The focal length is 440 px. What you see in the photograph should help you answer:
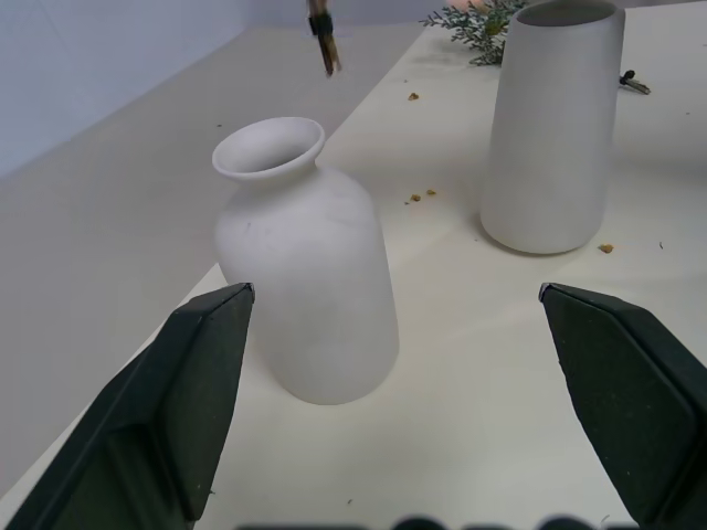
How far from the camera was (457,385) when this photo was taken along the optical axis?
23.2 centimetres

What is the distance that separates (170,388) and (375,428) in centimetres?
17.6

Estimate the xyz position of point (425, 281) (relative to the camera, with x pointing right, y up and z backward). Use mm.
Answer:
(49, -9, -291)

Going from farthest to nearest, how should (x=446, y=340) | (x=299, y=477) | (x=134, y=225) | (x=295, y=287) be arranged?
1. (x=134, y=225)
2. (x=446, y=340)
3. (x=299, y=477)
4. (x=295, y=287)

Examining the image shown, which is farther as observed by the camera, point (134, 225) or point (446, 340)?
point (134, 225)

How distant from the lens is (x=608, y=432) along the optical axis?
7.7 centimetres

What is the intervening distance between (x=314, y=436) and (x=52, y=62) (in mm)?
603

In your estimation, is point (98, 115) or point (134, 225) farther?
point (98, 115)

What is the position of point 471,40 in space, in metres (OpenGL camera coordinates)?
(0.160, 0.307, -0.580)

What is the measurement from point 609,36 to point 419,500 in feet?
0.784

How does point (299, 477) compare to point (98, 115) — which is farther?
point (98, 115)

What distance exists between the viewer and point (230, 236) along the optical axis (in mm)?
178

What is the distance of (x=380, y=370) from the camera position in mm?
234

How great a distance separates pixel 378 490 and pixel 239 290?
5.80 inches

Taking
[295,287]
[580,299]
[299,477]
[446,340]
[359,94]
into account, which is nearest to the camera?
[580,299]

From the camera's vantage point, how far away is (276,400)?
0.800ft

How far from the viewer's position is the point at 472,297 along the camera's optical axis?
274 millimetres

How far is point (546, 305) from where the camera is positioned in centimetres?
10.1

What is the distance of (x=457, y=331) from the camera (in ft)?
0.843

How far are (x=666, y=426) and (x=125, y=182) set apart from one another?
0.516 meters

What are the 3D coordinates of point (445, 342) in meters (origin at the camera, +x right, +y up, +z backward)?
(0.054, -0.044, -0.253)

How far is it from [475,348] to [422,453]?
6.8 centimetres

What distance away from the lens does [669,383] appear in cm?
6.2
